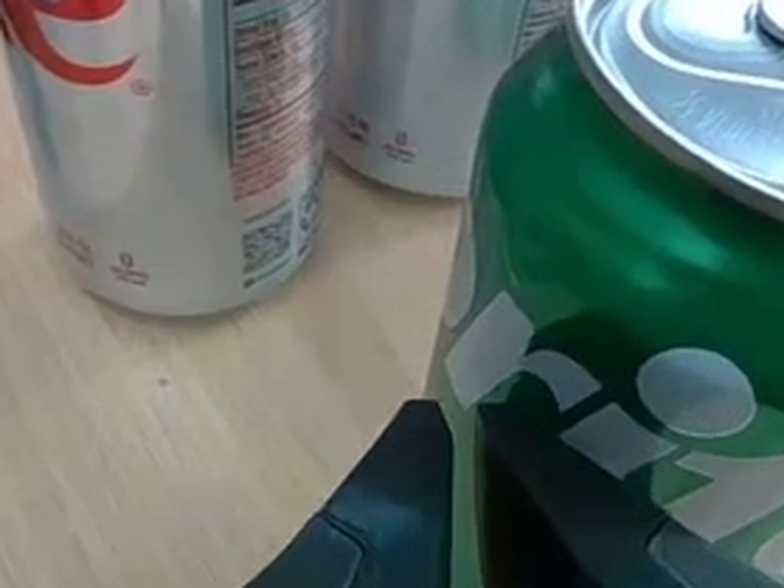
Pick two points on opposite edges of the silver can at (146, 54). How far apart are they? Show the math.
True size ≈ 5.9 cm
Edge pixels: (7, 54), (327, 54)
Apparent size = 327 - 7 = 320 px
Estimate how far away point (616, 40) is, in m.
0.09
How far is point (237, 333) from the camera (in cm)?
21.3
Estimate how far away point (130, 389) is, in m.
0.20
